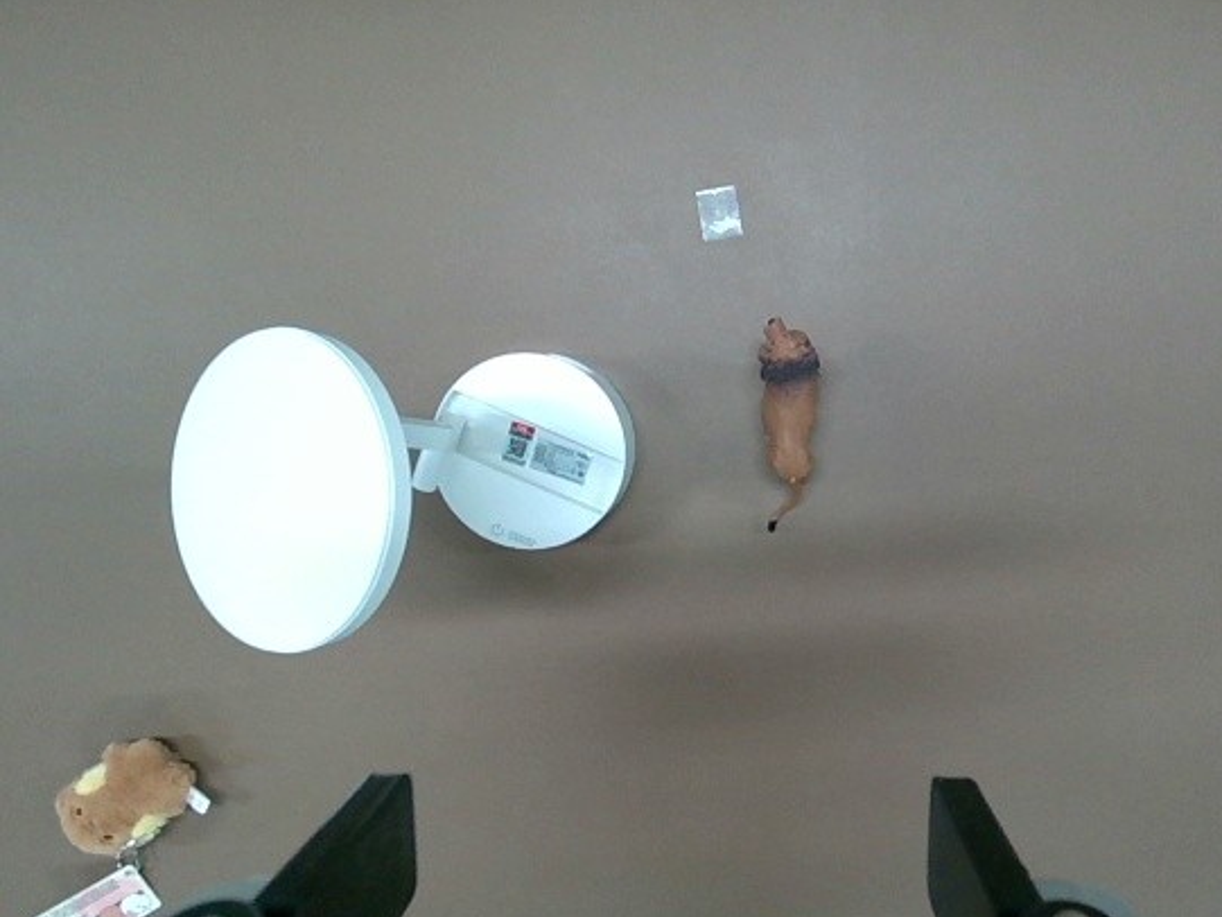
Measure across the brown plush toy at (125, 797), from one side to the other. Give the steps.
Physical span ≈ 5.8 cm
Edge pixels: (95, 766), (157, 831)
Span in pixels = √((157 - 95)² + (831 - 766)²) = 90 px
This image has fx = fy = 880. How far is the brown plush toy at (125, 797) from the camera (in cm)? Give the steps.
Depth = focal length · physical span / span in pixels = 880 · 5.8 / 90 = 56.7 cm
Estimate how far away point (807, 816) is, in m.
0.569
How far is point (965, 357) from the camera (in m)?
0.530
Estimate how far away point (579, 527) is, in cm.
52.3
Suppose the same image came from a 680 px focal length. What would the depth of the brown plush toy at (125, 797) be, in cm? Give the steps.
Depth = focal length · physical span / span in pixels = 680 · 5.8 / 90 = 43.8 cm
